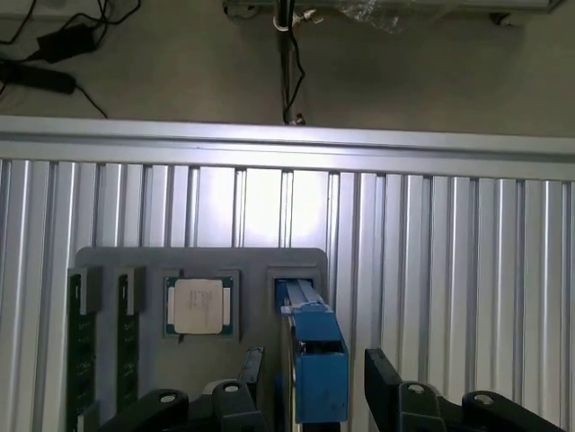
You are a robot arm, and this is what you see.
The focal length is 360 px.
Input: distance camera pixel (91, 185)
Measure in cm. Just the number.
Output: 29.7
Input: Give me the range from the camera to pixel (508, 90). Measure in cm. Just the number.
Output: 115.6
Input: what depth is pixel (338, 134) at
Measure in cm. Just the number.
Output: 30.1
